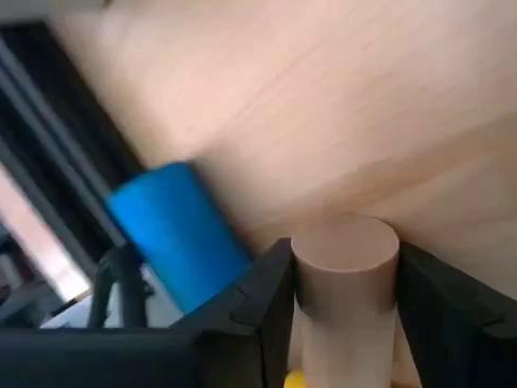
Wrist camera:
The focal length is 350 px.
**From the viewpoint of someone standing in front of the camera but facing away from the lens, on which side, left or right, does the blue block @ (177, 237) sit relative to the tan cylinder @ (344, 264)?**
left

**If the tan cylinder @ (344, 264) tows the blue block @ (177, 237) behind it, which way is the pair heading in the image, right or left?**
right

